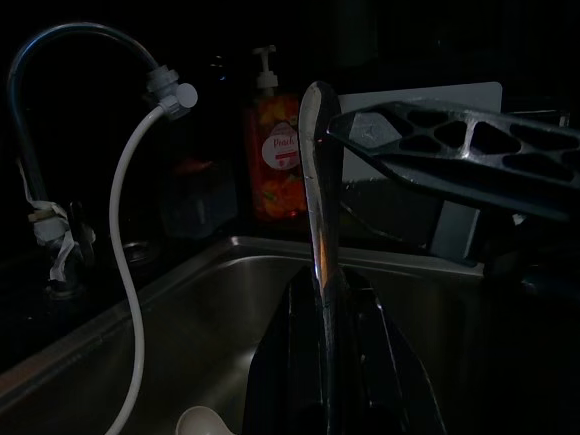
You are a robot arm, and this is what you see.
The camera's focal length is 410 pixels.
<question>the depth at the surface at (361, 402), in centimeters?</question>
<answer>Roughly 6.5 centimeters.</answer>
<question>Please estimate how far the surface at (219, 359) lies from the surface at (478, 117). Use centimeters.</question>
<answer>My estimate is 54.2 centimeters.</answer>
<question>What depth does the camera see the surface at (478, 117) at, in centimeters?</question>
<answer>I'd estimate 9.7 centimeters.</answer>
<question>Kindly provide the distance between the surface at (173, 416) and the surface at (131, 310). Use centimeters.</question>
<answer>I'd say 15.8 centimeters.</answer>
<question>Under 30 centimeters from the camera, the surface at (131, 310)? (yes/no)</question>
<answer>No</answer>
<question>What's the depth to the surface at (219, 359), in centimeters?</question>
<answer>Estimated at 56.8 centimeters.</answer>
